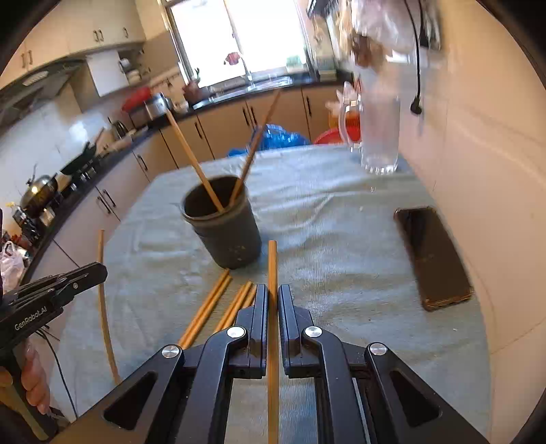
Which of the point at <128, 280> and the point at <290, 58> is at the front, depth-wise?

the point at <128, 280>

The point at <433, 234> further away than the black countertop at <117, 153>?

no

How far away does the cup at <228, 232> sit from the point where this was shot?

about 0.232 m

